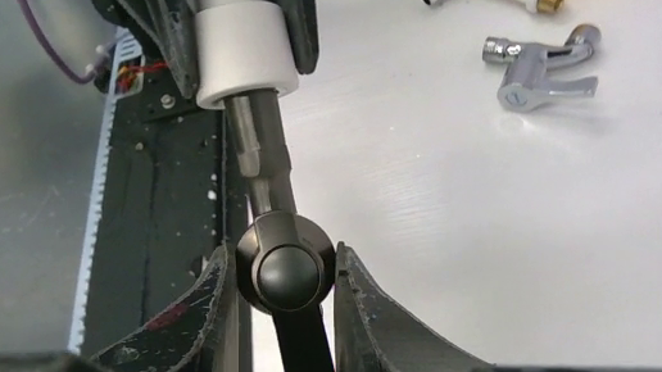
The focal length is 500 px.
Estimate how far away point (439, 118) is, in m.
0.403
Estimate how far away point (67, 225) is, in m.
0.463
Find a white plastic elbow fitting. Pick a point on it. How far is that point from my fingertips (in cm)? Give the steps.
Where the fingertips would meet: at (295, 261), depth: about 14.9 cm
White plastic elbow fitting: at (244, 44), depth: about 16.5 cm
Ahead = object depth - fingertip depth = 16.5 - 14.9 = 1.6 cm
Right of the fingertips: about -1.7 cm
Down from the fingertips: about -6.9 cm
Distance = sqrt(ahead^2 + right^2 + down^2) = sqrt(1.6^2 + (-1.7)^2 + (-6.9)^2) = 7.3 cm
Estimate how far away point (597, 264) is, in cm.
31.5
